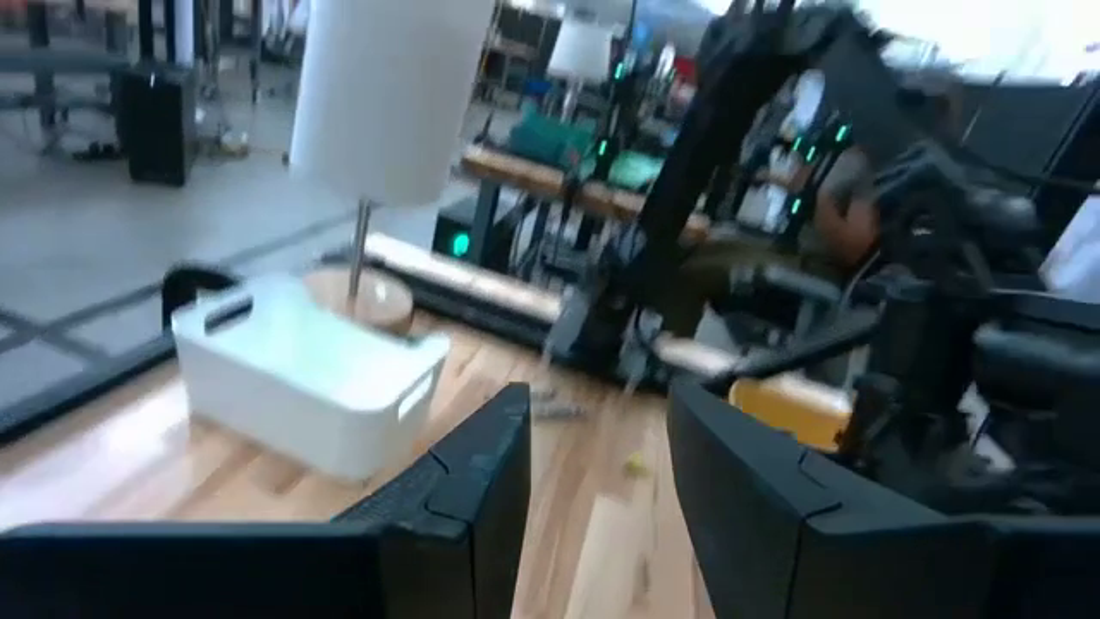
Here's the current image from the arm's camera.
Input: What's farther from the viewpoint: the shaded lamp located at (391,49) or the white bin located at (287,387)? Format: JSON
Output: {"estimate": "shaded lamp"}
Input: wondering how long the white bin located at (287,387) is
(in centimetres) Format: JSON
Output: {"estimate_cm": 21}
